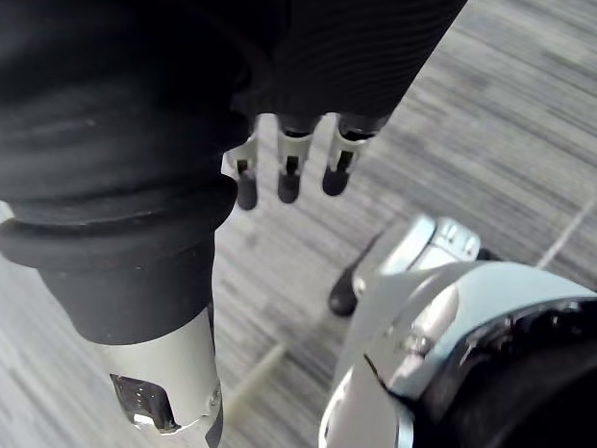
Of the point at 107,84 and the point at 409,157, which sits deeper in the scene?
the point at 409,157
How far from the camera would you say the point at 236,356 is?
63.9 cm
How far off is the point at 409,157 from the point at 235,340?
53.3 cm
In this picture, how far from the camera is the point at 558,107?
50.9 cm
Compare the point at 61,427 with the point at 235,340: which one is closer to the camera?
the point at 235,340
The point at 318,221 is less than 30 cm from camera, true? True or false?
false
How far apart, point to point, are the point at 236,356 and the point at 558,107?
78.0 cm
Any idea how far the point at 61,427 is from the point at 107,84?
114.8 cm
